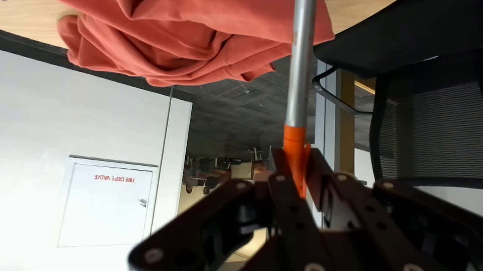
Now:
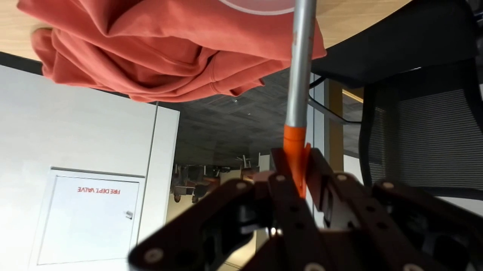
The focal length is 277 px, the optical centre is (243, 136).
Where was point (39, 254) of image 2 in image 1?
[58, 237]
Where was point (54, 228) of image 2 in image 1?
[72, 213]
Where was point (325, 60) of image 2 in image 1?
[335, 47]
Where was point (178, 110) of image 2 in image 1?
[191, 102]
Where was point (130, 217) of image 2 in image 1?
[144, 205]
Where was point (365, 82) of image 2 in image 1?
[377, 72]
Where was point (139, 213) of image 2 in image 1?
[153, 202]
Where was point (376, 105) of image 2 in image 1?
[388, 98]
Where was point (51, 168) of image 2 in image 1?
[69, 155]
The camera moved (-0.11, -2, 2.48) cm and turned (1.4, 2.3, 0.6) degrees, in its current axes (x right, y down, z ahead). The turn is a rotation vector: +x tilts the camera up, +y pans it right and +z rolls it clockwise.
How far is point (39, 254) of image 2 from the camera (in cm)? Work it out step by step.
In image 1: (58, 237)
Lens distortion: small
Corrected for the turn = (58, 237) rotated by (-1.4, -2.3, -0.6) degrees = (41, 250)
Disparity in y = 250 - 254 = -4 px, too small to triangulate
Depth by eye: about 206.1 cm
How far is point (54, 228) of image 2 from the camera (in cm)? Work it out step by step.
In image 1: (72, 213)
Lens distortion: small
Corrected for the turn = (72, 213) rotated by (-1.4, -2.3, -0.6) degrees = (56, 224)
Disparity in y = 224 - 228 = -4 px, too small to triangulate
Depth by eye: about 214.1 cm
